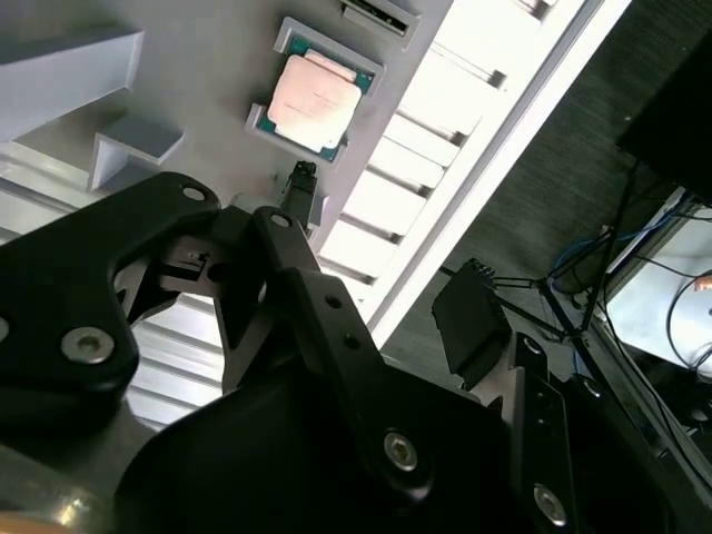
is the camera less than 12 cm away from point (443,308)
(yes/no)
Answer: No.
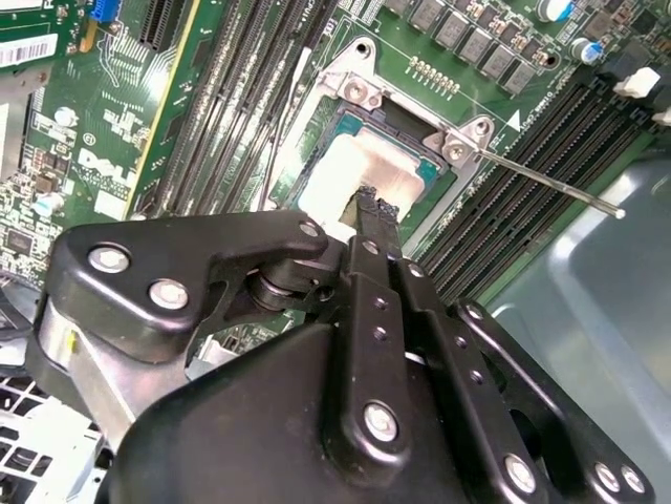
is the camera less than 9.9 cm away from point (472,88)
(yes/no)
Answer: No.
